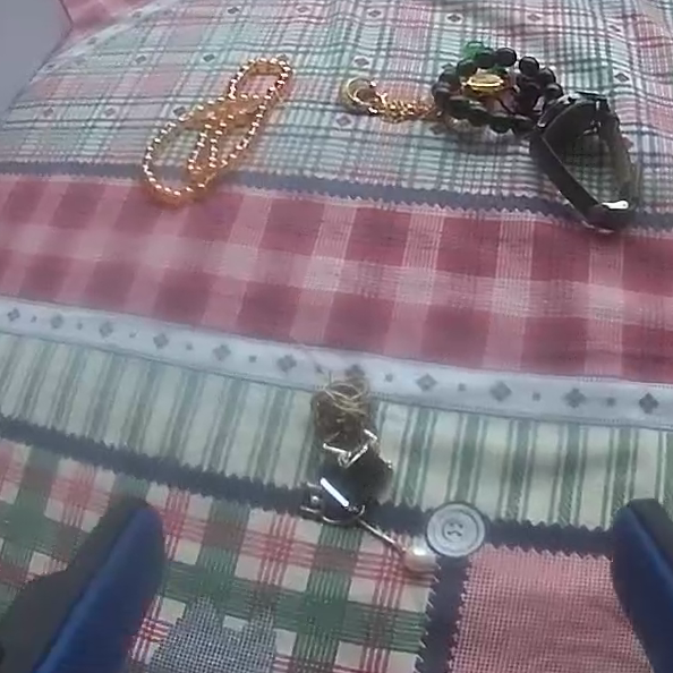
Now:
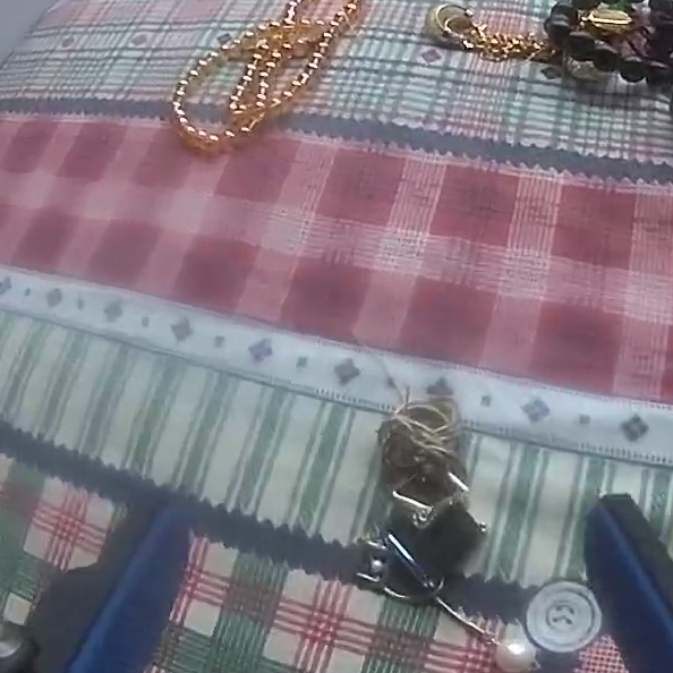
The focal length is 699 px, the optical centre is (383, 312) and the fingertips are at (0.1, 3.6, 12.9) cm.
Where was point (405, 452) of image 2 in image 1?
[331, 416]
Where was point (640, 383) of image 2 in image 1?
[504, 359]
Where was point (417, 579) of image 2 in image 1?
[345, 508]
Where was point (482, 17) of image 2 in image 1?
[383, 87]
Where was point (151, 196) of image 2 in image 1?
[129, 240]
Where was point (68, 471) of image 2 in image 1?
[78, 453]
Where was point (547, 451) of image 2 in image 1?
[436, 412]
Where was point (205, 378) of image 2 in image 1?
[180, 375]
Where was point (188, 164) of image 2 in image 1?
[157, 214]
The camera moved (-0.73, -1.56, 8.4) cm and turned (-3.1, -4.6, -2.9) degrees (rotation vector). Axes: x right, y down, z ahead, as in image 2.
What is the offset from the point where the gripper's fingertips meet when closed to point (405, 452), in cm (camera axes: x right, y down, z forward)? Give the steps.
Same point in image 1: (331, 416)
Lens distortion: small
With the camera's turn undone = (331, 416) rotated by (3.1, 4.6, 2.9) degrees = (383, 376)
Disparity in y = 376 - 452 = -76 px
Pixels from centre = 376 - 312 = 64 px
Depth = (focal length * move down - pixels from centre * move ahead) / disparity = (699 * (-1.56) - 64 * 8.4) / (-76) = (-1090.44 - 537.6) / (-76) = -1628.04 / (-76) = 21.4 cm
Right of the camera = (x - centre x) * depth / focal length = (405 - 383) * 21.4 / 699 = 0.7 cm
Down from the camera = (y - centre y) * depth / focal length = (452 - 312) * 21.4 / 699 = 4.3 cm
From the fingertips = (right, down, depth) - fingertips = (0.7, 4.3, 21.4) - (0.1, 3.6, 12.9) = (0.6, 0.7, 8.5) cm
Between the fingers? no
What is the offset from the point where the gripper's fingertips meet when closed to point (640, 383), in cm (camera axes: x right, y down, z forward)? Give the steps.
Same point in image 1: (504, 359)
Lens distortion: too large to triangulate
Depth by eye ≈ 21.8 cm
Right of the camera ≈ 8.5 cm
Down from the camera ≈ 2.4 cm
From the fingertips = (right, down, depth) - fingertips = (8.5, 2.4, 21.8) - (0.1, 3.6, 12.9) = (8.4, -1.2, 8.9) cm
Between the fingers? no
